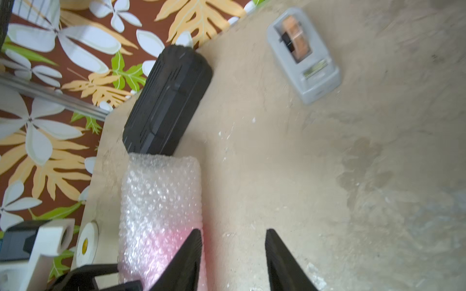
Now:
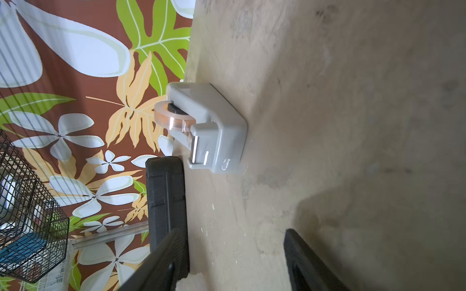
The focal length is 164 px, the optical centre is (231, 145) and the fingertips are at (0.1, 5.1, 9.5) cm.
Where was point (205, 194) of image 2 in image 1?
[246, 108]
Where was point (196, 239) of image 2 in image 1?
[196, 141]
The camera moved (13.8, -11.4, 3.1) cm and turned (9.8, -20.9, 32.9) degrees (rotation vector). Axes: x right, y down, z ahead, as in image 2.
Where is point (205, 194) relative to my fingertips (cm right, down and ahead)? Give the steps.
Match in image 1: (246, 108)
Lens distortion: small
Without the rotation = (246, 108) rotated by (-9.8, 20.9, -32.9) degrees = (290, 114)
Parallax in x = 290 - 205 = 85 px
Pixels from centre = 290 - 231 = 59 px
Depth = (focal length · move right - pixels from centre · move ahead) / parallax = (164 · 13.8 - 59 · 3.1) / 85 = (2263.2 - 182.9) / 85 = 2080.3 / 85 = 24.5 cm
Right of the camera ≈ -3.9 cm
Down from the camera ≈ 6.8 cm
From the fingertips = (right, down, depth) - fingertips = (-3.9, 6.8, 24.5) - (0.1, 5.1, 9.5) = (-4.0, 1.7, 15.0) cm
Is that point where the fingertips would close? no
